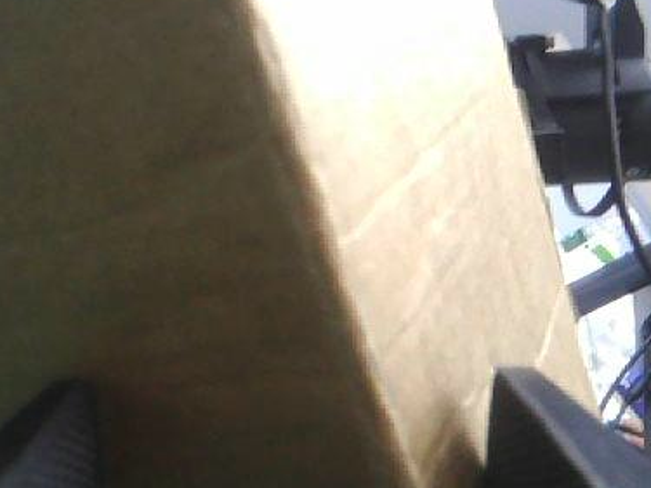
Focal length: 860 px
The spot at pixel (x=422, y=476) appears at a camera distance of 0.109 m.
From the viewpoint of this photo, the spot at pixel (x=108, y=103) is 0.099 m away.
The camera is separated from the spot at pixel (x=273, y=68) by 0.092 m.
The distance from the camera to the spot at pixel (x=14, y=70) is 0.101 m.
